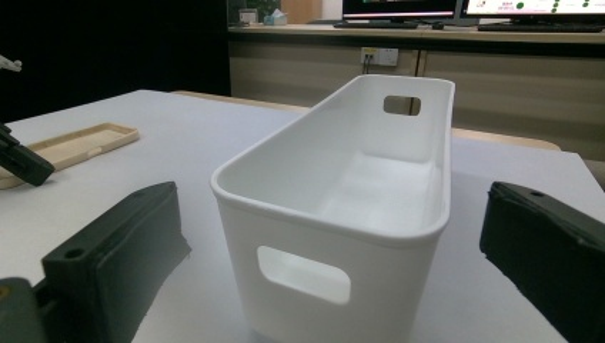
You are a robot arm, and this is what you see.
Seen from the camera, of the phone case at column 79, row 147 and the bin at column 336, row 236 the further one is the phone case.
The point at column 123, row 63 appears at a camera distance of 58.5 inches.
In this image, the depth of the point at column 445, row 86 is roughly 12.1 inches.
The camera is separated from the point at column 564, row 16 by 53.3 inches.
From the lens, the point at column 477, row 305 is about 7.7 inches away.
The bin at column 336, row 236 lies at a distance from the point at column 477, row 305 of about 5.7 inches.
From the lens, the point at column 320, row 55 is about 62.3 inches away.
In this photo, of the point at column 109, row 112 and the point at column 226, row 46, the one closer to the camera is the point at column 109, row 112.
